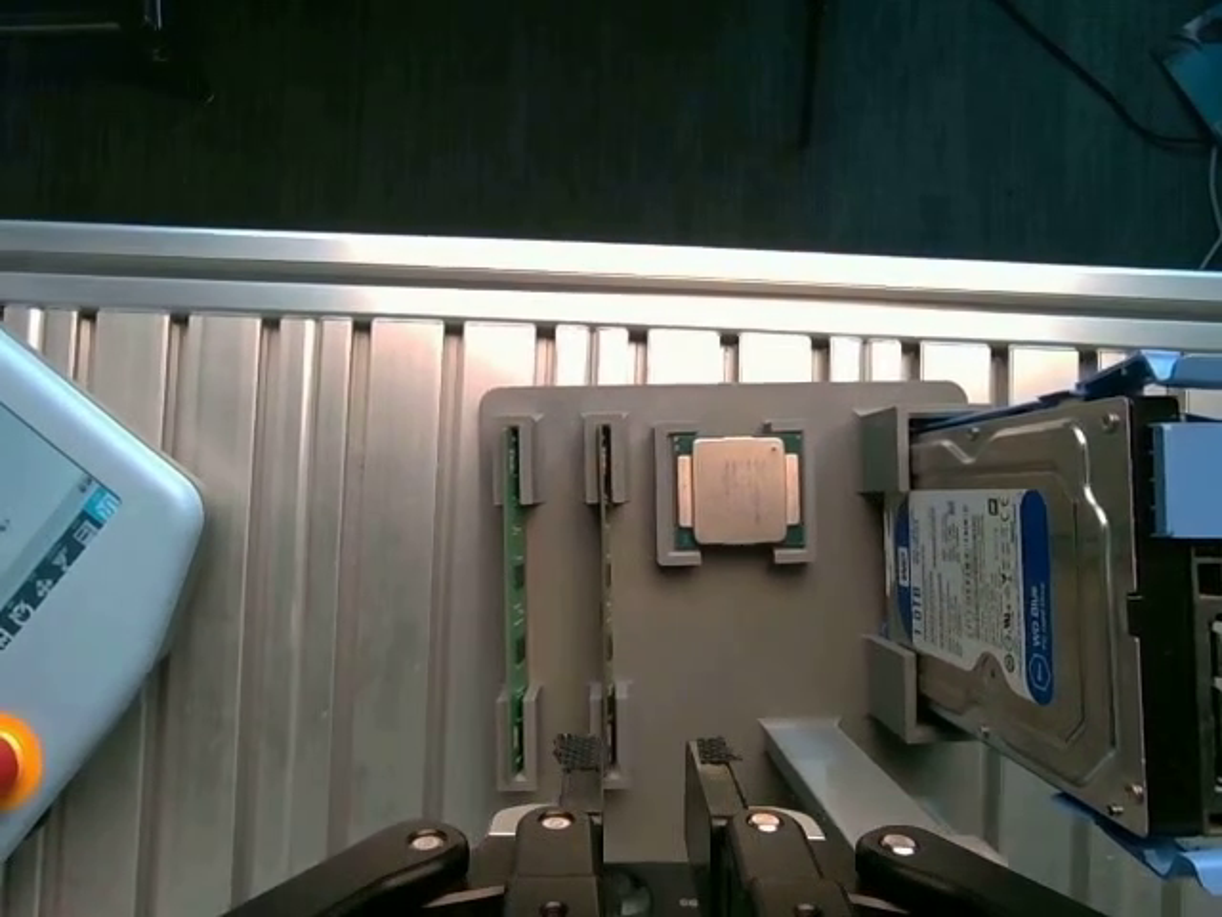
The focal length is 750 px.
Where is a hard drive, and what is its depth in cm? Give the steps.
Pixel: (1058, 619)
Edges: (1053, 398), (1053, 784)
Size in the image = 784 - 398 = 386 px
Real size: about 10.3 cm
Distance = focal length * real size / size in the image = 750 * 10.3 / 386 = 20.0 cm
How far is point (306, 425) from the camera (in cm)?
32.4
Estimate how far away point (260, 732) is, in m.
0.317
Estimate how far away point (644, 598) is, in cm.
31.4
